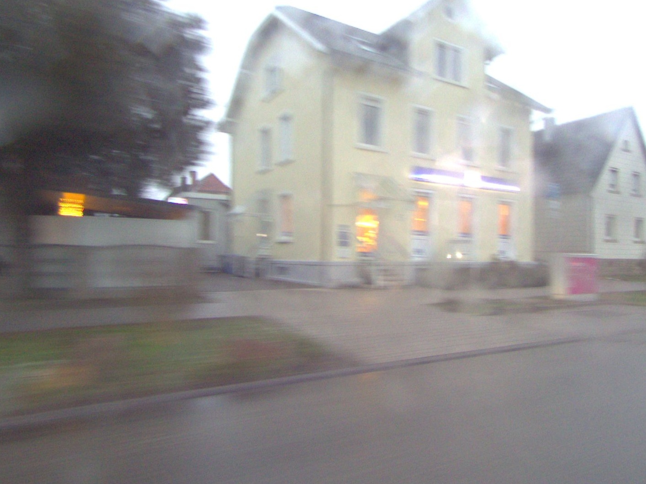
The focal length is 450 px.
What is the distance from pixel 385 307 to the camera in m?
11.2

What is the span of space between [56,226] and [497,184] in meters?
18.4

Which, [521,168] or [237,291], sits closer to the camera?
[237,291]

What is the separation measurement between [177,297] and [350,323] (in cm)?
372

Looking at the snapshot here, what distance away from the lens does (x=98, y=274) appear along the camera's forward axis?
1232 cm

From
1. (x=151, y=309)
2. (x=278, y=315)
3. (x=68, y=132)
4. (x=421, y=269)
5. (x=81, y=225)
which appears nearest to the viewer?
(x=151, y=309)

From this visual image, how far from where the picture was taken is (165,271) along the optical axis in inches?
259

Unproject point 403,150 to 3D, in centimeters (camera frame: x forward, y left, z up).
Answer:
(1888, -341, 369)

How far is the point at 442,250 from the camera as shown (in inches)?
783

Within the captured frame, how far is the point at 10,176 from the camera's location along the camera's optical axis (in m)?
10.7

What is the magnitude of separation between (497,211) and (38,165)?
1909cm

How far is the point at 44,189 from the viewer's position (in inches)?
448

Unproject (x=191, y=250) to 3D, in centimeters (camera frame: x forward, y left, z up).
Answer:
(680, 198, -13)

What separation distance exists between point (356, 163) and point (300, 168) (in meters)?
2.61

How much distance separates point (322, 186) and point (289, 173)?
3020mm

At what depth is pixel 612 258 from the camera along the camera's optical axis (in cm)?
2704

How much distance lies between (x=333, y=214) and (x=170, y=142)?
7.67 m

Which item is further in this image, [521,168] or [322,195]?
[521,168]

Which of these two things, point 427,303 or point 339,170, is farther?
point 339,170

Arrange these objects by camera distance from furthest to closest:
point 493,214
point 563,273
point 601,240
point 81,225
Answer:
1. point 601,240
2. point 493,214
3. point 563,273
4. point 81,225

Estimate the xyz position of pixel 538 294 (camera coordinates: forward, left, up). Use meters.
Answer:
(14.39, -6.92, -1.63)

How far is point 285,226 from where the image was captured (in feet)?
69.1

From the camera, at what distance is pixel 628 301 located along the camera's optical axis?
43.7 ft
